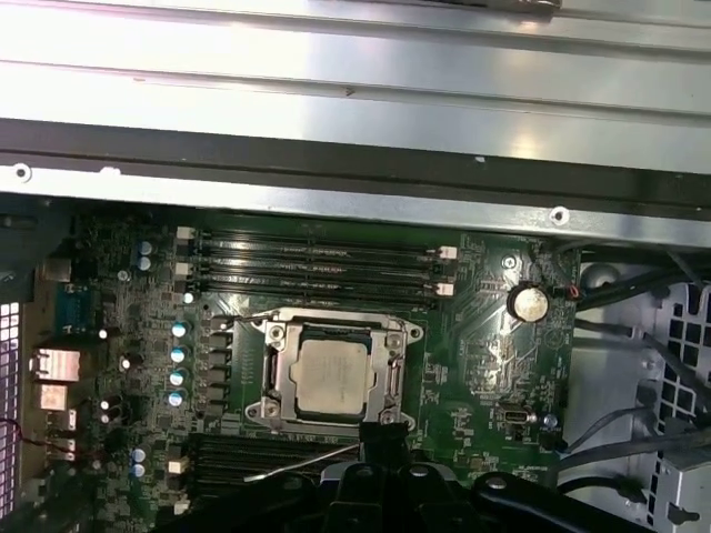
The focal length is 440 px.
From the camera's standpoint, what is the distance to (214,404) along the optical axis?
0.259 meters

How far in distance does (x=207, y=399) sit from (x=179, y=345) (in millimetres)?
36

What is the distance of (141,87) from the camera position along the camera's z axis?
0.918 ft

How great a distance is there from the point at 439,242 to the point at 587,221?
0.148 m

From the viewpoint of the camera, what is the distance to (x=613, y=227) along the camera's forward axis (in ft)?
0.371

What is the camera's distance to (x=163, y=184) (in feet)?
0.366

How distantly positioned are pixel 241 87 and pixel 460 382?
23.0cm

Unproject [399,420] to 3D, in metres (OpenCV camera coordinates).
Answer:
(0.028, 0.089, 0.264)

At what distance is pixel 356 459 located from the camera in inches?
10.31

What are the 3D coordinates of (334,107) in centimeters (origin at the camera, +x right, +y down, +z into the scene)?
(-1.2, -10.5, 28.2)

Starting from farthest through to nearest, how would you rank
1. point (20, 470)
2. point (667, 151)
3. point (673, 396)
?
point (667, 151) > point (673, 396) > point (20, 470)

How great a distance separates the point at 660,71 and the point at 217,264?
304mm

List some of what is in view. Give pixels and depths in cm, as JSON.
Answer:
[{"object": "metal case wall", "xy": [357, 100], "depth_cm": 28.2}]

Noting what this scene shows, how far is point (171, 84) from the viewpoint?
0.280 m

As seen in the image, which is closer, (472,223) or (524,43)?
(472,223)

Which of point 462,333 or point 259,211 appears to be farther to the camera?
point 462,333

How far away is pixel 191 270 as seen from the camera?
0.247 m

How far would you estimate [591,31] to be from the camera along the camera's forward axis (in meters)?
0.279
